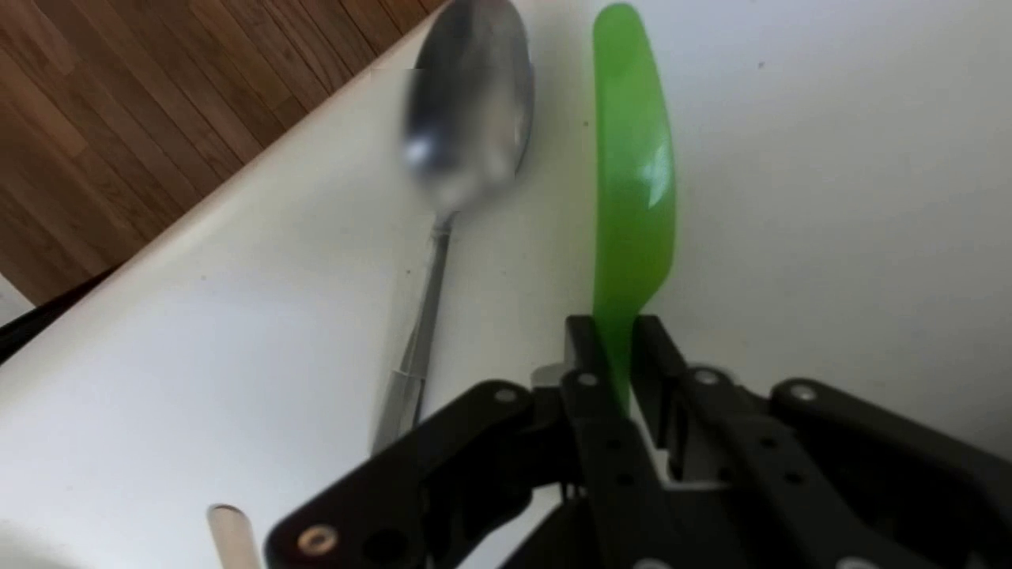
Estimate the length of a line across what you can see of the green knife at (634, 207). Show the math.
Actual span ≈ 2.1 cm
Endpoints: (596, 207), (675, 207)
Apparent span = 675 − 596 = 79 px
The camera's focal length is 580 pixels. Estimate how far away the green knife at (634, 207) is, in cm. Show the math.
Depth = focal length × actual span / apparent span = 580 × 2.1 / 79 = 15.4 cm
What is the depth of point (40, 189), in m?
1.261
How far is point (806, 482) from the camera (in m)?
0.088
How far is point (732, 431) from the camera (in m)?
0.100
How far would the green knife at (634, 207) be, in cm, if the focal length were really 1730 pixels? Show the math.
Depth = focal length × actual span / apparent span = 1730 × 2.1 / 79 = 46.0 cm
